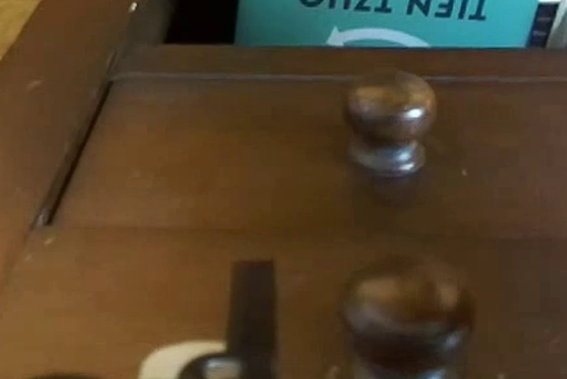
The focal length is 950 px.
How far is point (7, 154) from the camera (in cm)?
28.0
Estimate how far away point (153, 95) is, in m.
0.318
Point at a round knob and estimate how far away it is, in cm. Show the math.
Location: (390, 96)
Edge pixels: (390, 71), (390, 175)
Size in the image = 175 - 71 = 104 px
Actual size: about 3.0 cm
Depth = focal length * actual size / size in the image = 950 * 3.0 / 104 = 27.4 cm
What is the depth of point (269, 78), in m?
0.326
